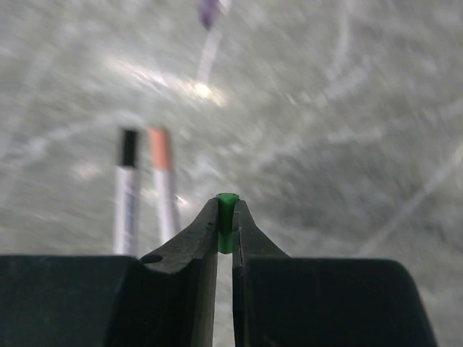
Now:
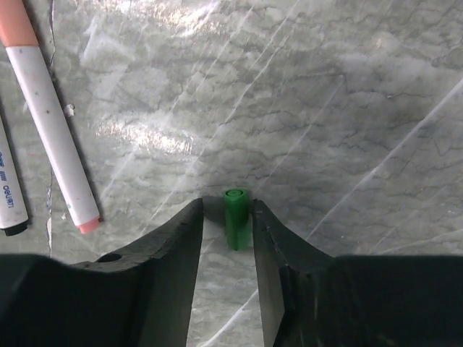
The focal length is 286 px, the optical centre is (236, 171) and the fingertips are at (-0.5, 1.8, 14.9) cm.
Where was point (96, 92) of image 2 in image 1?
[195, 193]
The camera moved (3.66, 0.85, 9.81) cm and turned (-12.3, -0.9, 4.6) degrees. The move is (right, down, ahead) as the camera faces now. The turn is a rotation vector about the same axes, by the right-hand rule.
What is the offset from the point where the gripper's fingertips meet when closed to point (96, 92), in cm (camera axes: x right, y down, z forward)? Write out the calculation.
In image 1: (195, 193)
Lens distortion: small
With the camera's turn undone = (195, 193) rotated by (12.3, 0.9, -4.6) degrees = (199, 134)
Disparity in x = 199 − 96 = 103 px
Pixels from centre = 199 − 236 = -37 px
Depth = (focal length × move right − pixels from centre × move ahead) ÷ disparity = (286 × 3.66 − (-37) × 9.81) ÷ 103 = (1046.76 − (-362.97)) ÷ 103 = 1409.73 ÷ 103 = 13.7 cm
Right of the camera = (x − centre x) × depth ÷ focal length = (96 − 236) × 13.7 ÷ 286 = -6.7 cm
Down from the camera = (y − centre y) × depth ÷ focal length = (92 − 171) × 13.7 ÷ 286 = -3.8 cm
From the fingertips = (right, down, depth) − fingertips = (-6.7, -3.8, 13.7) − (-0.5, 1.8, 14.9) = (-6.2, -5.6, -1.2) cm
Between the fingers? no
